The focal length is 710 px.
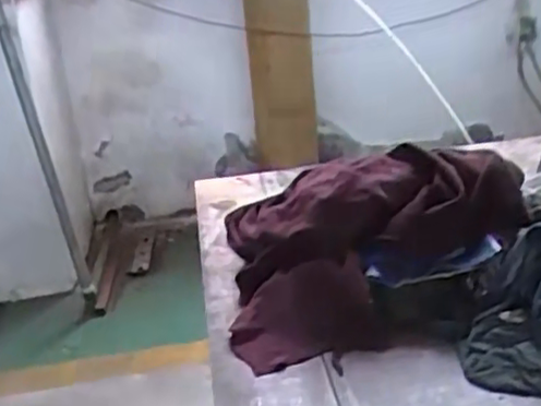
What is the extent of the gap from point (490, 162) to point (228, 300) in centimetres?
31.5

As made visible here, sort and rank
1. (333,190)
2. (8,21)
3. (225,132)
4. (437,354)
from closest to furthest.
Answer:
(437,354) → (333,190) → (8,21) → (225,132)

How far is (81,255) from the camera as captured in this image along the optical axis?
1.920 metres

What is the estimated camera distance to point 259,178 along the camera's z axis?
105.5 cm

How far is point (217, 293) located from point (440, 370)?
26.3cm

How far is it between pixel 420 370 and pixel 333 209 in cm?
18.4

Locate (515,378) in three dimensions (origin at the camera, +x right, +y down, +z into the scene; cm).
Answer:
(20.8, 14.9, 60.2)

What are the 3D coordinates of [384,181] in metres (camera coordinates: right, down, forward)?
(0.121, -0.023, 0.758)

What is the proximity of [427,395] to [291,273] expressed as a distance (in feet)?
0.629

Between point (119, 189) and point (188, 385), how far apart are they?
991 mm

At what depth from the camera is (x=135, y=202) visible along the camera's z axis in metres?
2.472

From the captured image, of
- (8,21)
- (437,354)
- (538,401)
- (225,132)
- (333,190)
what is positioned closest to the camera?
(538,401)

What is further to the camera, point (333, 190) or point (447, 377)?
point (333, 190)

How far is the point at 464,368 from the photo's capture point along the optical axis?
0.626m

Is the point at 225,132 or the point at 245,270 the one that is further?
the point at 225,132

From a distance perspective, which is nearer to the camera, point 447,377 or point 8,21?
point 447,377

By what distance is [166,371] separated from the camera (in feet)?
5.382

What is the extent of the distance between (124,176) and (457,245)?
5.865ft

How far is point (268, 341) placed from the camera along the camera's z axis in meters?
0.696

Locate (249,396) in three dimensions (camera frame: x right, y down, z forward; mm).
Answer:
(-18, 167, 619)

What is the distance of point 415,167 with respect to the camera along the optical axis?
78.7 centimetres

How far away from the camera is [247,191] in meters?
1.040

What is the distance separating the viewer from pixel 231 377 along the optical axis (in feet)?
2.138
